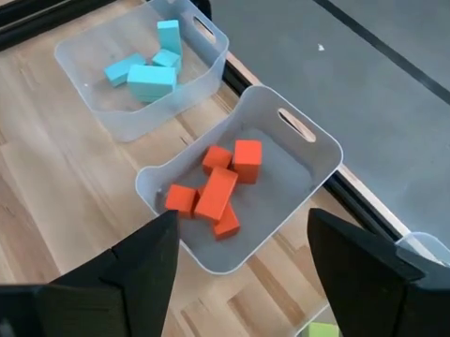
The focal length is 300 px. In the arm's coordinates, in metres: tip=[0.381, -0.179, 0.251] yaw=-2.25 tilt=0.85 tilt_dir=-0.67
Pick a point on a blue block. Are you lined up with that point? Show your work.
Blue block: at (117, 70)
Going straight down, the gripper lands at: (230, 295)
Error right in the image ≈ -0.168 m
Error up in the image ≈ 0.314 m
Image right, in the arm's axes = (cos(yaw), sin(yaw)) = (cos(-2.25), sin(-2.25)) = (-0.628, -0.778)
Image up, in the arm's axes = (-sin(yaw), cos(yaw)) = (0.778, -0.628)
Move = error right * image right + error up * image up = -0.168 * (-0.628, -0.778) + 0.314 * (0.778, -0.628) = (0.350, -0.066) m
Goal = tip + move = (0.381, -0.179) + (0.350, -0.066) = (0.731, -0.245) m
Length of the move = sqrt(0.350^2 + (-0.066)^2) = 0.356 m
Lined up (within 0.02 m)? 0.356 >= 0.02, so no
